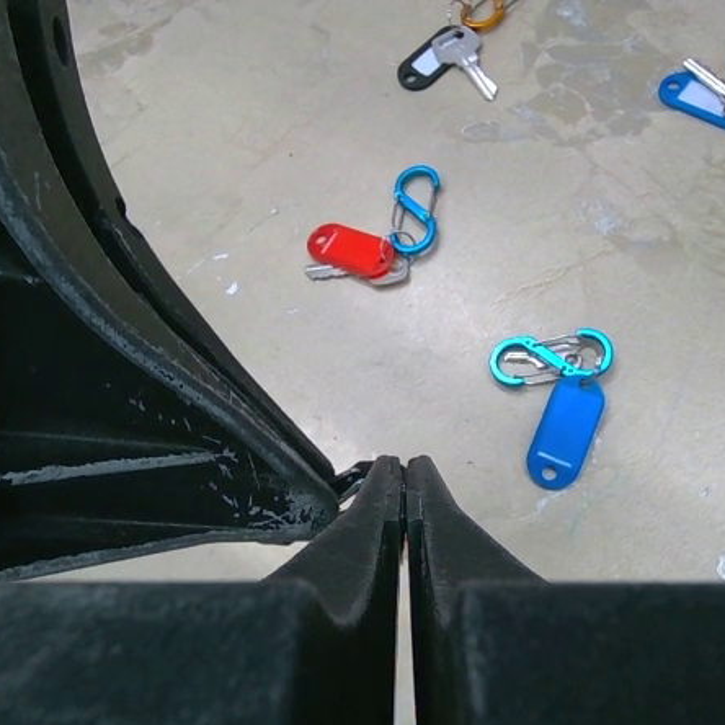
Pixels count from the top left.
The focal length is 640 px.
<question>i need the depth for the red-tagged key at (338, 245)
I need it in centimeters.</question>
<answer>About 31.7 centimeters.</answer>
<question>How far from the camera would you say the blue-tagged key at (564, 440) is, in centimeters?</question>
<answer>About 26.2 centimeters.</answer>
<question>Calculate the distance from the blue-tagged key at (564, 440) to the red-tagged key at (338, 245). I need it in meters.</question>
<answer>About 0.146 meters.</answer>
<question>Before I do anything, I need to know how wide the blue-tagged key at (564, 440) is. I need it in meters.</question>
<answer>About 0.022 meters.</answer>
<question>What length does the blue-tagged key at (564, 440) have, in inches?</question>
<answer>About 1.8 inches.</answer>
